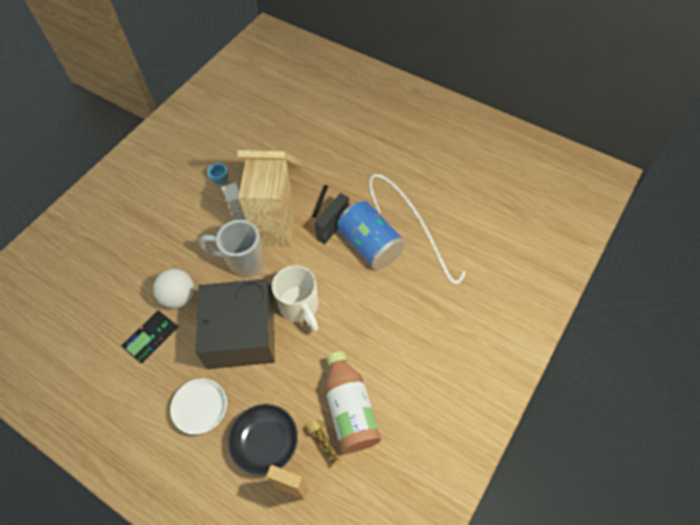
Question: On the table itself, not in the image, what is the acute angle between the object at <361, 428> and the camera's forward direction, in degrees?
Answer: 13°.

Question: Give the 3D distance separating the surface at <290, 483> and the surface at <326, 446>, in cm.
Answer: 11.2 cm.

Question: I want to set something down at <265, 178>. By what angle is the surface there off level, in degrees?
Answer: 0°.

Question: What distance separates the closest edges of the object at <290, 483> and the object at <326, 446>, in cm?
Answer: 4.6 cm.

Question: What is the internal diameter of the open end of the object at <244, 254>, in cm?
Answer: 6.3 cm.

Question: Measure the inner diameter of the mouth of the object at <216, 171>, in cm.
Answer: 3.1 cm.

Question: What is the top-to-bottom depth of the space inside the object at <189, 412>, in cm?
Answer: 1.5 cm.

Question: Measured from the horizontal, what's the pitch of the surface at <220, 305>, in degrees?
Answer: 0°.

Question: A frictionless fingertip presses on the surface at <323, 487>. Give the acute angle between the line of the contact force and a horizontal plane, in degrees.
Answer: 90°.

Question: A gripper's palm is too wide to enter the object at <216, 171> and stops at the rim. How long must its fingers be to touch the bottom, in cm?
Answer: 1.8 cm.

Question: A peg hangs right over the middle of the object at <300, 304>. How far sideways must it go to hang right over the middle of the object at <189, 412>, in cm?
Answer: 23.5 cm.

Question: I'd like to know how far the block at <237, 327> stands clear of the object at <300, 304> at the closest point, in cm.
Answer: 0.8 cm.

